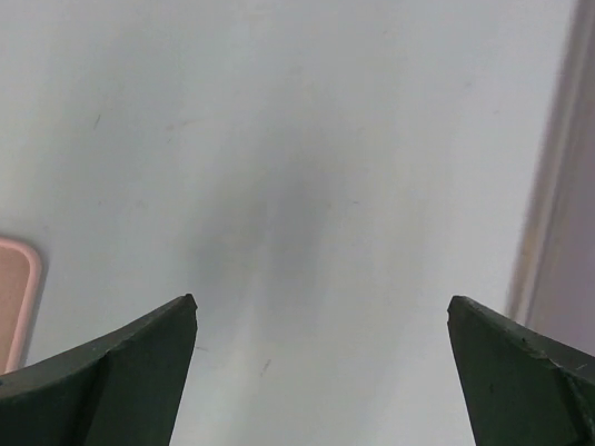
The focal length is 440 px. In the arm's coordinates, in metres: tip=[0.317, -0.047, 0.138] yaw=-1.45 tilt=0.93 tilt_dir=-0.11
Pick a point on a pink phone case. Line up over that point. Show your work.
Pink phone case: pixel (2, 268)
Where the gripper would land: (266, 284)
Offset right in the image ≈ -0.141 m
Offset up in the image ≈ 0.012 m
Image right, in the arm's axes = (cos(yaw), sin(yaw)) = (cos(-1.45), sin(-1.45)) = (0.121, -0.993)
Image up, in the arm's axes = (-sin(yaw), cos(yaw)) = (0.993, 0.121)
Move = offset right × image right + offset up × image up = -0.141 × (0.121, -0.993) + 0.012 × (0.993, 0.121) = (-0.005, 0.141) m
Goal = tip + move = (0.317, -0.047) + (-0.005, 0.141) = (0.312, 0.094) m
Length of the move = √((-0.005)² + 0.141²) = 0.141 m
Lined up already (within 0.02 m)? 0.141 ≥ 0.02, so no
